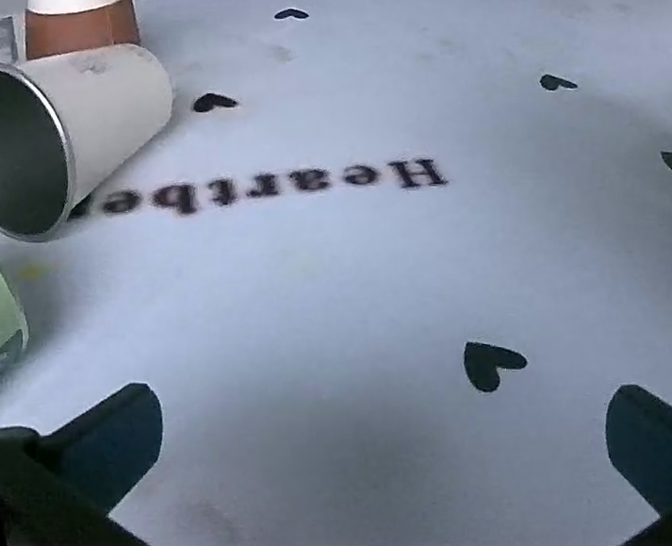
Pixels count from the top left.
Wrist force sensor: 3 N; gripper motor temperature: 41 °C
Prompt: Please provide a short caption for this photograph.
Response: Gripper above a heart-patterned surface

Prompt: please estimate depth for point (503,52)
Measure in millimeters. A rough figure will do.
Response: Point (503,52) appears at a camera distance of 476 millimetres.

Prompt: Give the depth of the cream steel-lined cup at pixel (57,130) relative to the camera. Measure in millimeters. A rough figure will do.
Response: Looking through the camera, the cream steel-lined cup at pixel (57,130) is about 257 millimetres away.

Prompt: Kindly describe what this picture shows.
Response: Two dark gripper fingers extend over a pale surface printed with black hearts and upside-down lettering, with a cream cup lying on its side and other partly visible objects at the left.

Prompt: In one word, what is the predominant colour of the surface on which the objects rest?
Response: White

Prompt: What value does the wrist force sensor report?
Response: The wrist force sensor reports 3 N.

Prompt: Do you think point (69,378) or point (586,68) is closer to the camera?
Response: Weighing point (69,378) against point (586,68) for camera distance, the nearer is point (69,378).

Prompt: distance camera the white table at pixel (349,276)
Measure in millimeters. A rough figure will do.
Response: The range from the camera to the white table at pixel (349,276) is 282 millimetres.

